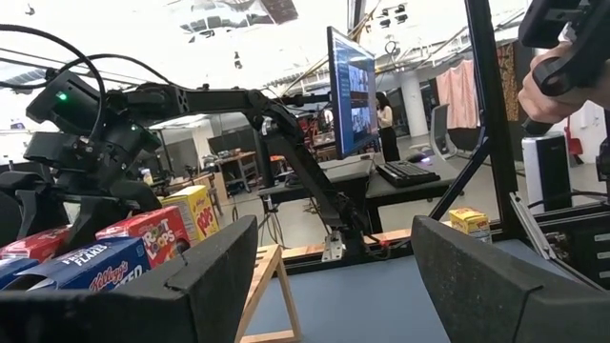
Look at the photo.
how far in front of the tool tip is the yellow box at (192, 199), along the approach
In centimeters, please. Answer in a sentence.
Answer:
The along-axis distance from the fingertips to the yellow box at (192, 199) works out to 29 centimeters.
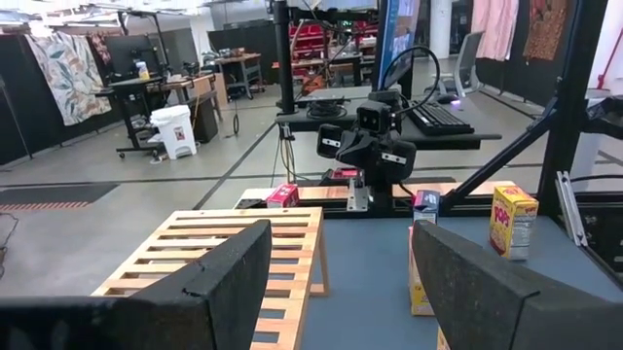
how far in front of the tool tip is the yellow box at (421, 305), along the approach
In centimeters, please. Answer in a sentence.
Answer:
The along-axis distance from the fingertips to the yellow box at (421, 305) works out to 29 centimeters.
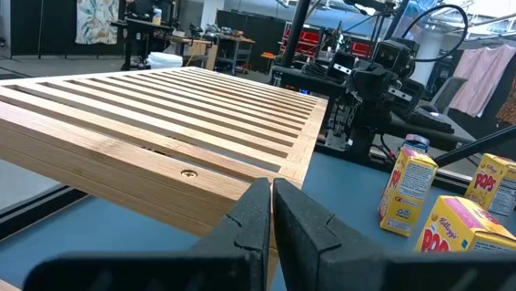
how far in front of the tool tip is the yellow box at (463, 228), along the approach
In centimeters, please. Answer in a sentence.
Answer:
The along-axis distance from the fingertips to the yellow box at (463, 228) works out to 13 centimeters.
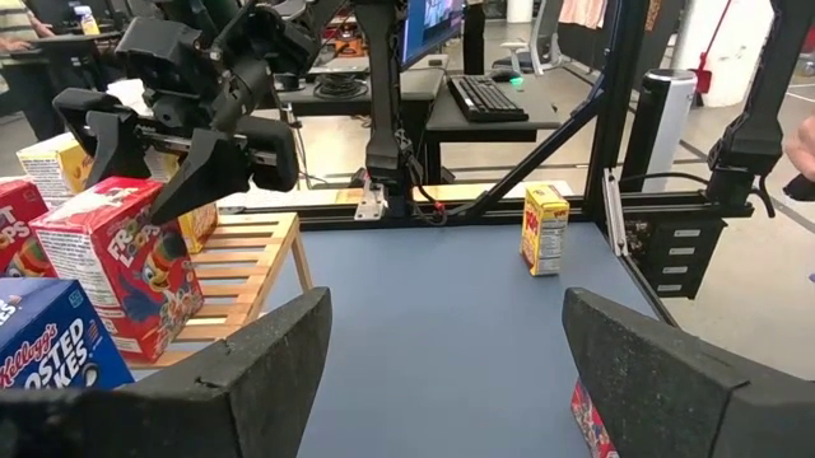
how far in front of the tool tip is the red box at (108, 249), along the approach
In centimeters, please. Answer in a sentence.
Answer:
The along-axis distance from the fingertips to the red box at (108, 249) works out to 14 centimeters.
